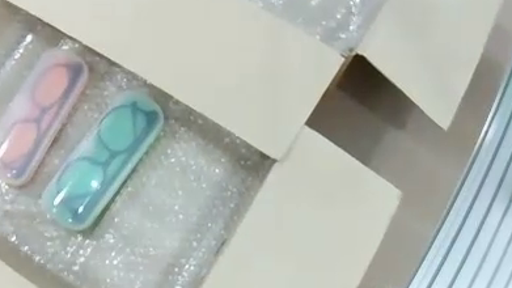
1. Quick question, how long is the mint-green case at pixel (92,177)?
Taking its longest dimension, the mint-green case at pixel (92,177) measures about 16.2 cm.
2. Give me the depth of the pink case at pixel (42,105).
The depth of the pink case at pixel (42,105) is 51.8 cm.
